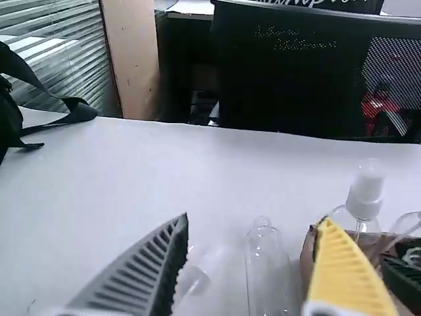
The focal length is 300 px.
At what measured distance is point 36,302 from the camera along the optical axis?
24.1 centimetres

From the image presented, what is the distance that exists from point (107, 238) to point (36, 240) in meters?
0.06

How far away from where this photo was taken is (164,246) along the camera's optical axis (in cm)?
10.2

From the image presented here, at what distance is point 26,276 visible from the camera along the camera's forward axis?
0.25 meters

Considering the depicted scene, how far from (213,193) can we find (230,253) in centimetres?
7.3

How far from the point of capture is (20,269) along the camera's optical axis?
0.26 meters

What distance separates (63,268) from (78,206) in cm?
6.6

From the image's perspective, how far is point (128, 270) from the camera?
92 millimetres

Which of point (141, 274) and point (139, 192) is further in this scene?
point (139, 192)

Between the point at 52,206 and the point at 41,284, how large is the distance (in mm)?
82

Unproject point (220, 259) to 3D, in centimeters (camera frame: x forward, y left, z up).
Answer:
(27.5, -1.4, -9.6)

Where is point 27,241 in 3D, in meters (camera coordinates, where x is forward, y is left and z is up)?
(0.277, 0.165, -0.079)

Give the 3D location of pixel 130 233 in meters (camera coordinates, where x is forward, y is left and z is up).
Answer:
(0.289, 0.073, -0.075)

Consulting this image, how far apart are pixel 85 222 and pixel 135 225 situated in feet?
0.16

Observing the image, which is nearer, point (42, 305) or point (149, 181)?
point (42, 305)

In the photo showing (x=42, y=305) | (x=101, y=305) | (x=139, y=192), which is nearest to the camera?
(x=101, y=305)

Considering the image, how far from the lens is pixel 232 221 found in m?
0.30

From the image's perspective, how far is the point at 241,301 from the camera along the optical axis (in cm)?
25.0

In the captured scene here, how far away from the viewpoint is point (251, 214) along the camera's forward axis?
0.31 meters

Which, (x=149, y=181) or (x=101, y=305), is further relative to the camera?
(x=149, y=181)

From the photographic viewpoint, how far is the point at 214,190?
0.33 metres

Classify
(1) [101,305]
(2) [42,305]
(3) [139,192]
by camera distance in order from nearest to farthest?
(1) [101,305] → (2) [42,305] → (3) [139,192]

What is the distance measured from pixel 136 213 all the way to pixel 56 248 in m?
0.08
